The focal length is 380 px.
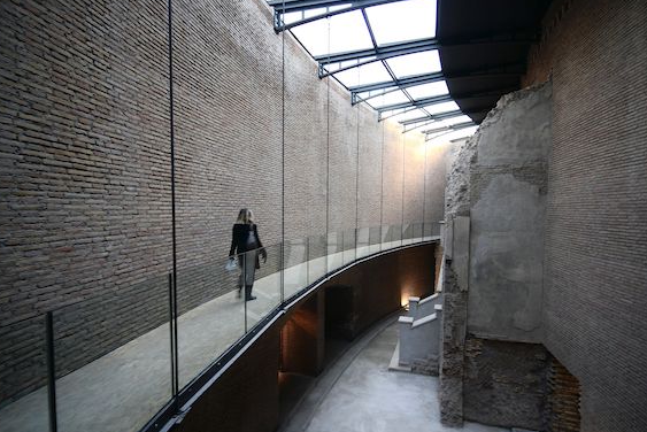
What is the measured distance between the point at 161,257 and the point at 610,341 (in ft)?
23.5

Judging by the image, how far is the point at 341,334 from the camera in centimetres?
1556

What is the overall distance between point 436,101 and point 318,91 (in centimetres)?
668

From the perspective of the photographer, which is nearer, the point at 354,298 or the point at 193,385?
the point at 193,385

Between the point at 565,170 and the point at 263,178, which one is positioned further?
the point at 263,178

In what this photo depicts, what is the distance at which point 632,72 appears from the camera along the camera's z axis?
16.7 feet

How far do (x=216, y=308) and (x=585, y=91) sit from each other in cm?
704

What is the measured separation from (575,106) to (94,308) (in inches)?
312

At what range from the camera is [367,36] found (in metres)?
11.4

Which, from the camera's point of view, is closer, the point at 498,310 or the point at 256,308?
the point at 256,308

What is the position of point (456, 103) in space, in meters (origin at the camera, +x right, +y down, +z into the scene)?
(6.38, -5.31, 18.04)

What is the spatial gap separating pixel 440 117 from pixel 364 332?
11587mm

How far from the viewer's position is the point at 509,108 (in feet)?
28.1

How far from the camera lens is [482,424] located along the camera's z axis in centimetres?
906

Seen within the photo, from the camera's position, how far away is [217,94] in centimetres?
808

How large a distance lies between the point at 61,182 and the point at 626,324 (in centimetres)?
757

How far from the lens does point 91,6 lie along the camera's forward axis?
5.12 meters

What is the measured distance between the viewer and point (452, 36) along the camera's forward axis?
1123 cm

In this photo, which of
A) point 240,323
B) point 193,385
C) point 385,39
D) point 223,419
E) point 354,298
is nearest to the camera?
point 193,385

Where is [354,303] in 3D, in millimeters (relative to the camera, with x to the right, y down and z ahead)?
(1301, 3618, 15442)

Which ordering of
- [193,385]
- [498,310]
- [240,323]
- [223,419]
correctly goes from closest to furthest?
[193,385], [240,323], [223,419], [498,310]

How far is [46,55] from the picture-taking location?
14.9 feet

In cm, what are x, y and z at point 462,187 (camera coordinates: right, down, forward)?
(343, -68, 921)
